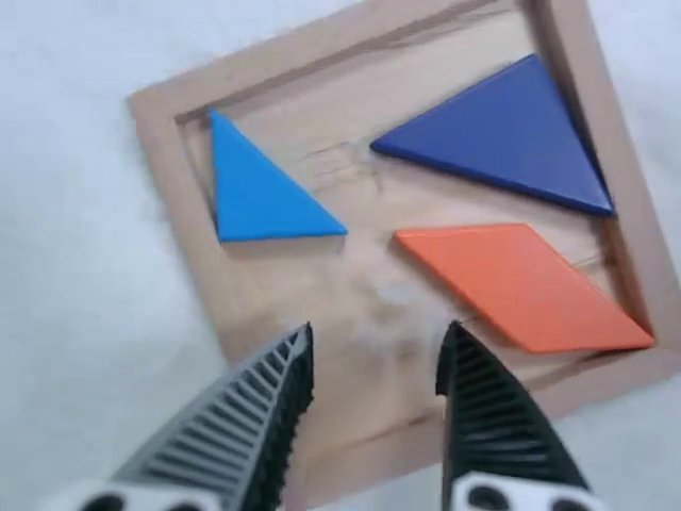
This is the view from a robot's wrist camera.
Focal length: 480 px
Input: So how far away from us is the light blue triangle at column 255, row 196 in this picture?
Output: about 12.9 centimeters
Input: So how far away from us is the wooden tray at column 175, row 202 in this picture?
Output: about 13.3 centimeters
Input: So how far away from us is point column 221, row 44 in this picture?
Output: about 13.4 centimeters
Input: So how far away from us is point column 448, row 350 in this picture?
Output: about 11.7 centimeters
Input: So how far away from us is point column 568, row 184 in this picture?
Output: about 12.8 centimeters
Input: So how far away from us is point column 614, row 158 in this picture?
Output: about 12.7 centimeters
Input: Find the depth of point column 460, row 172.
Output: about 13.0 centimeters
